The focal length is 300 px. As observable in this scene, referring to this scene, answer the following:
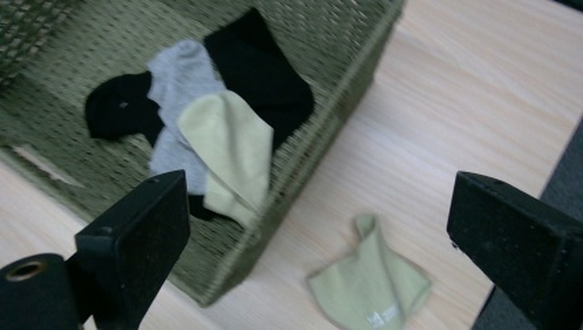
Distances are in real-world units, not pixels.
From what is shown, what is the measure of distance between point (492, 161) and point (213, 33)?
1.081ft

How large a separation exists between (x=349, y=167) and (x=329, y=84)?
0.307 ft

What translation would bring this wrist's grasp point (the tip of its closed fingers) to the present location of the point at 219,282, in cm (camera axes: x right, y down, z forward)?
(-5.3, 6.5, 7.4)

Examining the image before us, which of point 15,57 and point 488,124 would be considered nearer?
point 488,124

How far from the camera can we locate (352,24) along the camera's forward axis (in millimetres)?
269

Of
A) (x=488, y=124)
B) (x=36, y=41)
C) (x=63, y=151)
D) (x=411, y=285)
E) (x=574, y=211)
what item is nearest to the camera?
(x=411, y=285)

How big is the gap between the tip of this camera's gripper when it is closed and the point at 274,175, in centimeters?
20.1

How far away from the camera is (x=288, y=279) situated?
0.29 m

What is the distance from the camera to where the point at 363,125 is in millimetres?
316

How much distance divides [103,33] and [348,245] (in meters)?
0.39

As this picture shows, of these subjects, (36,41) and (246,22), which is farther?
(36,41)

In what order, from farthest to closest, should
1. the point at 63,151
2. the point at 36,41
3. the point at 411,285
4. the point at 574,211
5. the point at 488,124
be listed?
1. the point at 574,211
2. the point at 36,41
3. the point at 63,151
4. the point at 488,124
5. the point at 411,285

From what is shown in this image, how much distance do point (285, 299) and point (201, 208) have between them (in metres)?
0.12

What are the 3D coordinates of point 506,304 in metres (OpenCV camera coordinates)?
(0.604, 0.387, 0.825)

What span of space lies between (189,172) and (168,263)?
9.07 inches

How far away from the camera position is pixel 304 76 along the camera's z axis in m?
0.33

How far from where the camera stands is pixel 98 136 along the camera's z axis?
325mm

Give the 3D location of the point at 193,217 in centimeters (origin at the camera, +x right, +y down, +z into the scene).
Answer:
(-10.1, 5.4, 31.2)

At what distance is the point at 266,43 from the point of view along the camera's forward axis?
1.110 feet

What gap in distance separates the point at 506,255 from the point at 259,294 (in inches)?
10.17

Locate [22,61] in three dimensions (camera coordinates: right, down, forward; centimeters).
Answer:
(-32.6, -12.8, 36.1)

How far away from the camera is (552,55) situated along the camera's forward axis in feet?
1.03

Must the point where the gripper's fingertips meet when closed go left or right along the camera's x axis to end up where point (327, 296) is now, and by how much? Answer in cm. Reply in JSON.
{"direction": "right", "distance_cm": 2.7}

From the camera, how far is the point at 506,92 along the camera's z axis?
0.31 m

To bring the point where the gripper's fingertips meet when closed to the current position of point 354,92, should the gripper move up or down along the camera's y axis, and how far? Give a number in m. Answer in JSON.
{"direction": "up", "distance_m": 0.070}

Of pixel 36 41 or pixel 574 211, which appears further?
pixel 574 211

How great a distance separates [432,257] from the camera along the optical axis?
28.4 centimetres
